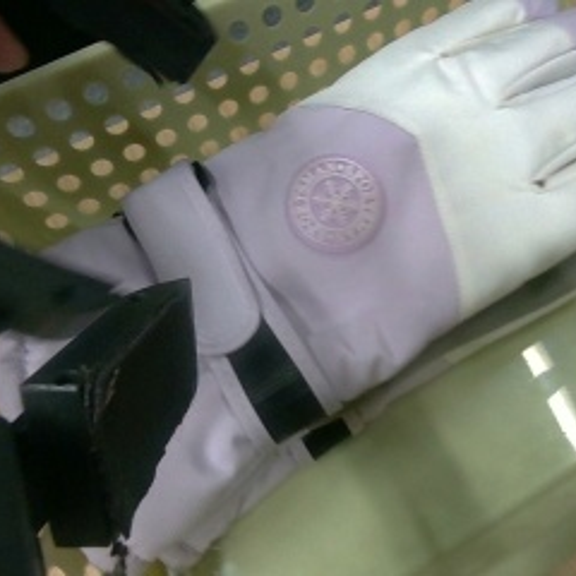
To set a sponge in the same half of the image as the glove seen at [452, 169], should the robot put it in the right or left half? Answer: Right
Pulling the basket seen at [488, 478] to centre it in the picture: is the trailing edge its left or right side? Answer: Right
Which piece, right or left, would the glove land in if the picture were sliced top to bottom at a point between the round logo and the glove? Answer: Right
